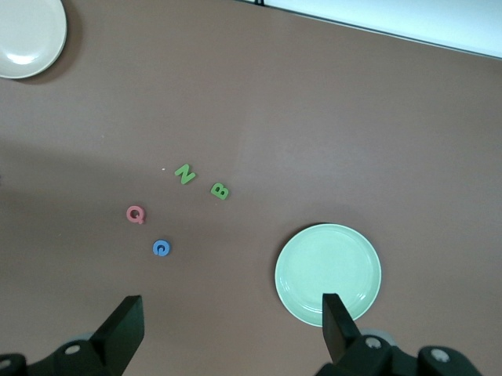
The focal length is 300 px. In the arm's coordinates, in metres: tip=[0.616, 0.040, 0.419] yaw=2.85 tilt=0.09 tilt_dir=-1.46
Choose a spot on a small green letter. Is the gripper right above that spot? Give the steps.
Small green letter: pixel (218, 189)
Where the gripper would land: (252, 212)
Error right in the image: about -0.065 m
Error up in the image: about 0.043 m
Image right, in the arm's axes = (cos(yaw), sin(yaw)) = (cos(2.85), sin(2.85)) = (-0.958, 0.287)
Image up, in the arm's axes = (-sin(yaw), cos(yaw)) = (-0.287, -0.958)
Move = error right * image right + error up * image up = -0.065 * (-0.958, 0.287) + 0.043 * (-0.287, -0.958) = (0.050, -0.060) m
New position = tip + move = (0.616, 0.040) + (0.050, -0.060) = (0.666, -0.020) m
Distance to move = sqrt(0.050^2 + (-0.060)^2) = 0.078 m
Lined up (within 0.02 m)? 0.078 >= 0.02, so no
